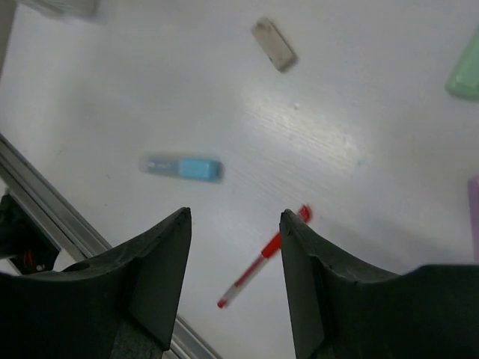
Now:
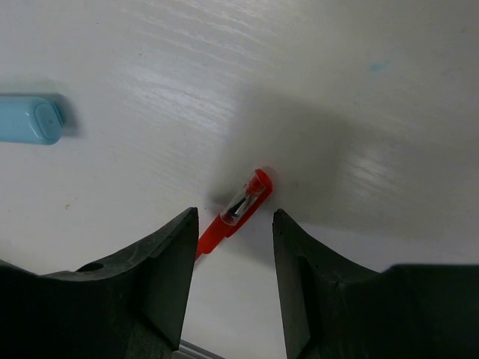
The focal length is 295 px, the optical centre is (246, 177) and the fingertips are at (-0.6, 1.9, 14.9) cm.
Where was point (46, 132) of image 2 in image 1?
[211, 175]
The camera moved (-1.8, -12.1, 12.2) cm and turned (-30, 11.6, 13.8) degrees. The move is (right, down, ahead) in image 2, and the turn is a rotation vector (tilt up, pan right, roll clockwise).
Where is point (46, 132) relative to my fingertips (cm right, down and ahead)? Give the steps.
Match in image 1: (211, 175)
Lens distortion: small
With the camera's turn undone = (211, 175) rotated by (30, -11.6, -13.8) degrees = (116, 20)
Parallax in y = 20 − 132 = -112 px
Pixels from centre = 20 − 177 = -157 px
Depth = (focal length × move down − pixels from centre × move ahead) ÷ parallax = (295 × (-12.1) − (-157) × 12.2) ÷ (-112) = (-3569.5 − (-1915.4)) ÷ (-112) = -1654.1 ÷ (-112) = 14.8 cm
Right of the camera = (x − centre x) × depth ÷ focal length = (46 − 246) × 14.8 ÷ 295 = -10.0 cm
Down from the camera = (y − centre y) × depth ÷ focal length = (132 − 177) × 14.8 ÷ 295 = -2.3 cm
Offset = (right, down, depth) − fingertips = (-10.0, -2.3, 14.8) − (-0.6, 1.9, 14.9) = (-9.4, -4.2, -0.1) cm
Between the fingers? no
